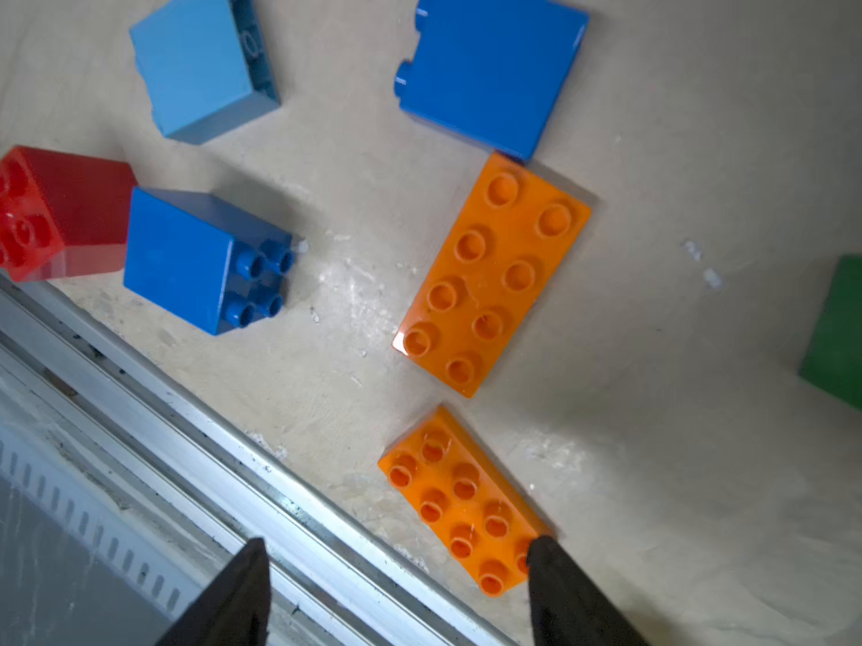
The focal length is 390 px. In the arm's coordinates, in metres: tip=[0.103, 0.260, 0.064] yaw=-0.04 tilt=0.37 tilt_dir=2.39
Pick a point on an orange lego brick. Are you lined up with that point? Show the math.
Orange lego brick: at (438, 466)
Going straight down, the gripper lands at: (437, 468)
Error right in the picture: about 0.000 m
Error up in the picture: about 0.001 m
Picture right, in the arm's axes = (cos(yaw), sin(yaw)) = (cos(-0.04), sin(-0.04)) = (0.999, -0.040)
Picture up, in the arm's axes = (-sin(yaw), cos(yaw)) = (0.040, 0.999)
Move = error right * picture right + error up * picture up = 0.000 * (0.999, -0.040) + 0.001 * (0.040, 0.999) = (0.000, 0.001) m
Target = tip + move = (0.103, 0.260) + (0.000, 0.001) = (0.103, 0.261) m
Distance to move = sqrt(0.000^2 + 0.001^2) = 0.001 m
Lined up (within 0.02 m)? 0.001 < 0.02, so yes
